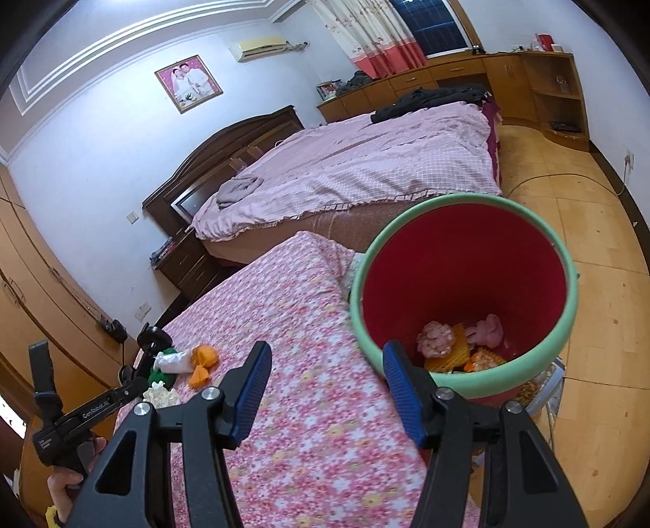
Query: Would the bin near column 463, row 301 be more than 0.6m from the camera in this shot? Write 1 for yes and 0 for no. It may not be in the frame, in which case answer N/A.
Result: 0
